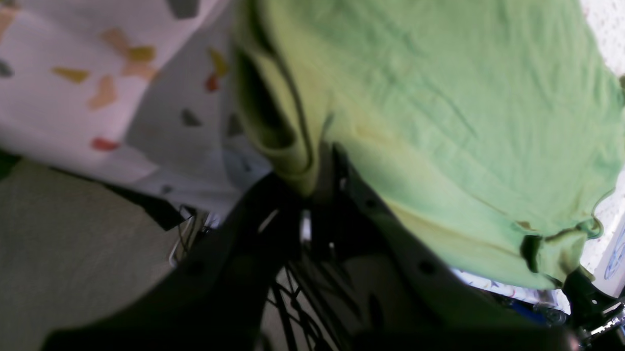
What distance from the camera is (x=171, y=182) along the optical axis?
127mm

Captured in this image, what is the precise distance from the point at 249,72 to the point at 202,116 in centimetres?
3.1

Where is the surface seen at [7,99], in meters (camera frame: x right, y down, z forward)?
(-0.105, -0.026, 0.094)

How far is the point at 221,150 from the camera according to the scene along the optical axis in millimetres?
139

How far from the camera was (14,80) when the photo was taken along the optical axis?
0.095m

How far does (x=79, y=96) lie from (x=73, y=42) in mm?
19

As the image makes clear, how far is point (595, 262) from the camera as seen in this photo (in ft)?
1.842

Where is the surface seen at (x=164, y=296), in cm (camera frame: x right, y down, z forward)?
(-3.1, 2.5, 5.7)

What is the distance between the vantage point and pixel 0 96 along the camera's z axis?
0.306 feet

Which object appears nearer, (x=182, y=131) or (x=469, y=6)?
(x=182, y=131)

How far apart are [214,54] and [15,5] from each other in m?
0.066

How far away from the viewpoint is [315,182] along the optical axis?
100mm

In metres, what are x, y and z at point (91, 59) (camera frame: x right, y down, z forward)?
(-0.085, -0.045, 0.106)

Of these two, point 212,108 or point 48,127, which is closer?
point 48,127

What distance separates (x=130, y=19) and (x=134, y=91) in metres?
0.027

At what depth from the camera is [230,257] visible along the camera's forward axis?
68 millimetres

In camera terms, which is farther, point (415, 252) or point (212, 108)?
point (212, 108)

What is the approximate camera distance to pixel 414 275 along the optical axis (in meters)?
0.061

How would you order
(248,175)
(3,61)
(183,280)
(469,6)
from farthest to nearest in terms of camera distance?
1. (469,6)
2. (248,175)
3. (3,61)
4. (183,280)

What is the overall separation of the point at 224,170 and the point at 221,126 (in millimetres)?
22

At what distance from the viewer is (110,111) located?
0.366ft

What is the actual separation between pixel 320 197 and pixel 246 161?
0.062 metres

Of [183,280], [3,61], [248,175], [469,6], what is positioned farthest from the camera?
[469,6]
